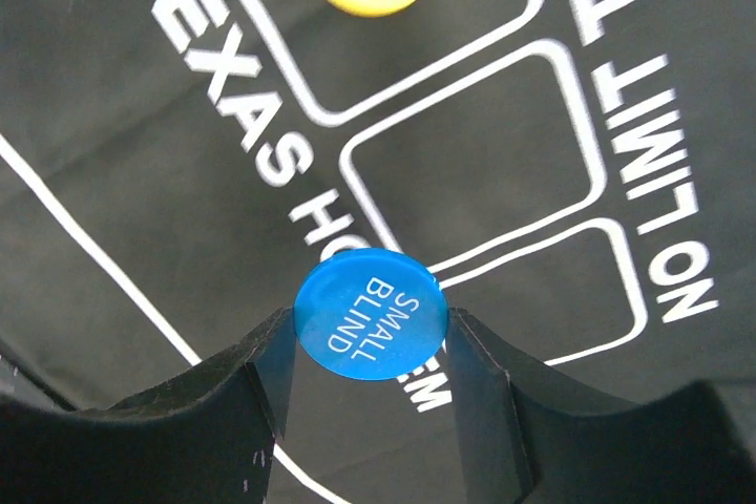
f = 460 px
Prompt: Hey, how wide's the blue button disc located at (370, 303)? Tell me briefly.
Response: The true width of the blue button disc located at (370, 303) is 1.9 inches.

